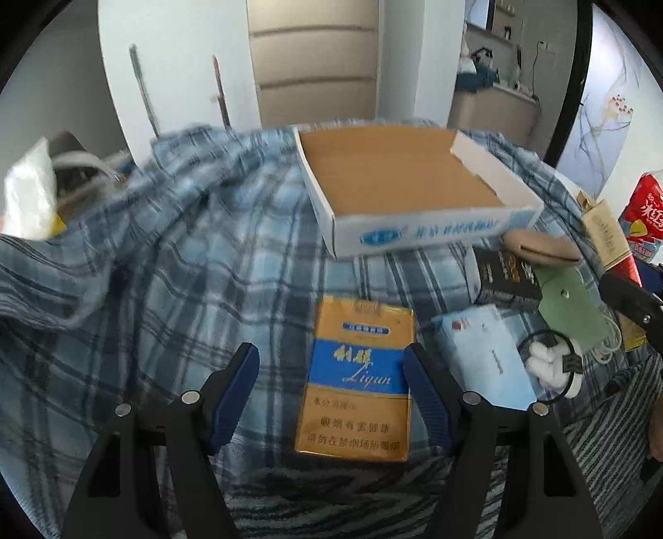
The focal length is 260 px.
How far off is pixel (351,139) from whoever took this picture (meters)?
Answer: 0.29
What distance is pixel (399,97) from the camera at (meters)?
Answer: 1.14
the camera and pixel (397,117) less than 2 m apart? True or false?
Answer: true
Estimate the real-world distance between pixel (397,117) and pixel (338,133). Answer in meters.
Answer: 1.30
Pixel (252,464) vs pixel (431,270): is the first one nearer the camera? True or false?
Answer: true
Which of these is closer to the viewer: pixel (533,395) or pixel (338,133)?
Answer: pixel (533,395)
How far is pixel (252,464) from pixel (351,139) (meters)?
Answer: 0.34
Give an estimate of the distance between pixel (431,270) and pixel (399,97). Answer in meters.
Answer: 1.44
